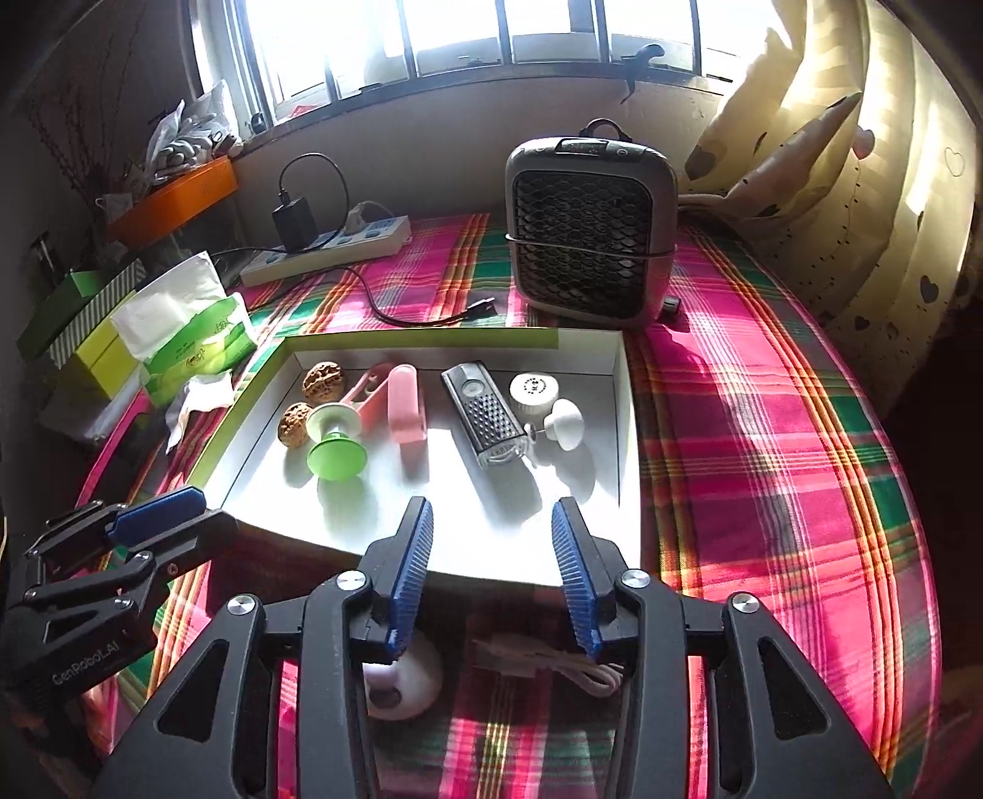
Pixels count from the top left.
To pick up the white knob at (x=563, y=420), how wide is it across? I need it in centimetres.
Roughly 2.1cm.
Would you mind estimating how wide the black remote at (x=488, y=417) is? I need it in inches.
My estimate is 1.0in.
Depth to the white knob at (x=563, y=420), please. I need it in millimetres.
Around 185mm.
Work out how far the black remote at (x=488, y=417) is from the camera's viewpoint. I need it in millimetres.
Somewhere near 192mm.
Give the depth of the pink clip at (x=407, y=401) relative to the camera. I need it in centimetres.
About 20.8cm.
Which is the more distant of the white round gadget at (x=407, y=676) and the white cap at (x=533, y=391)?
The white cap sits farther back.
